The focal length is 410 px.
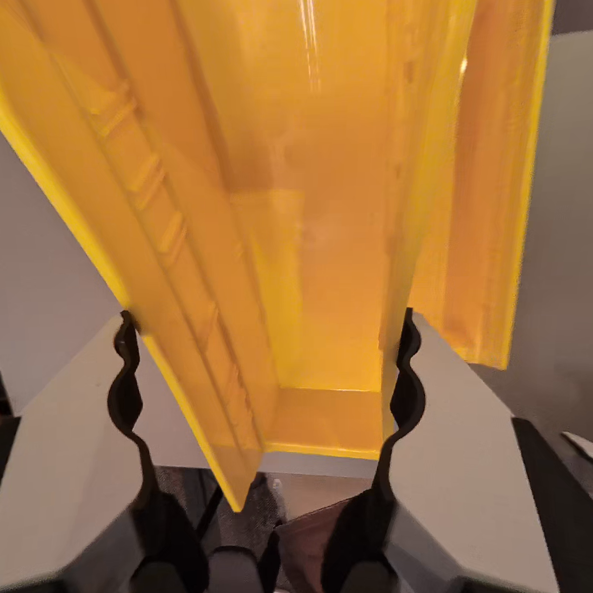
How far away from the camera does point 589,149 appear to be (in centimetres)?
45.2

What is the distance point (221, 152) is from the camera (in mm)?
210

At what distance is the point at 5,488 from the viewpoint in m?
0.064

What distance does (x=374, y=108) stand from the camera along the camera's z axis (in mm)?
193

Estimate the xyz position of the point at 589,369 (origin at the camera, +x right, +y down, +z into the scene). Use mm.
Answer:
(334, 91, 486)

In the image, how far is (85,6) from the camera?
130mm

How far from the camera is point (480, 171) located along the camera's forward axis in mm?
359

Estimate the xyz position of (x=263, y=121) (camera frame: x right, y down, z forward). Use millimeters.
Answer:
(-17, -79, 203)

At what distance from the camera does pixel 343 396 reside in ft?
0.967

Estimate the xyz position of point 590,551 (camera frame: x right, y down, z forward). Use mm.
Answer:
(46, 40, 62)

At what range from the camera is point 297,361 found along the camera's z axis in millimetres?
287

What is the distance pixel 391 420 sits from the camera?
0.582 feet
